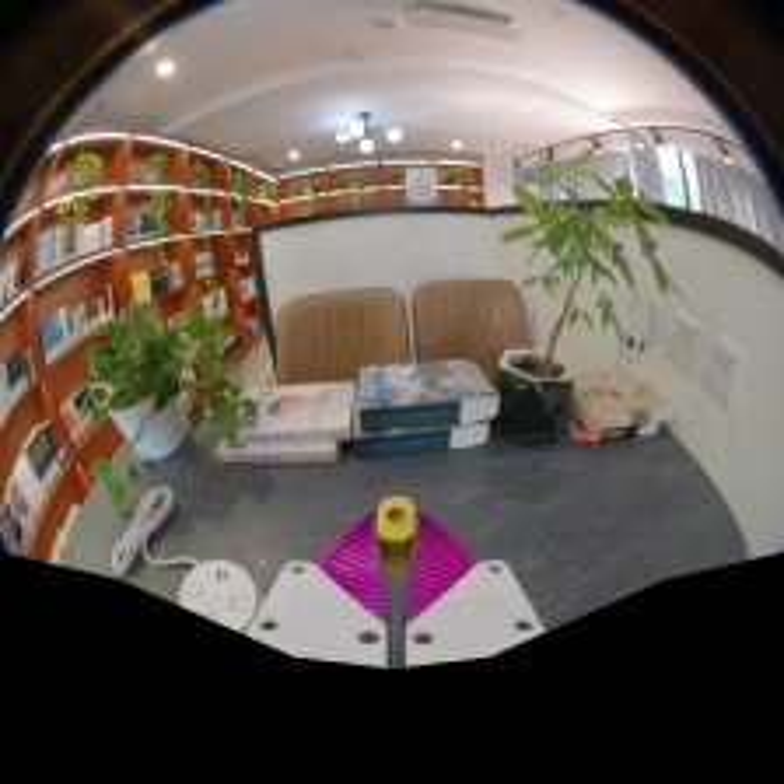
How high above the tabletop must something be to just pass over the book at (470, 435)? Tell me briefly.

The top of the book at (470, 435) is 0.038 m above the tabletop.

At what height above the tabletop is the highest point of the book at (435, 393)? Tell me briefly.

The top of the book at (435, 393) is 0.090 m above the tabletop.

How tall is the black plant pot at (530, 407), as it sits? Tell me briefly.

The black plant pot at (530, 407) rises 0.110 m from the tabletop.

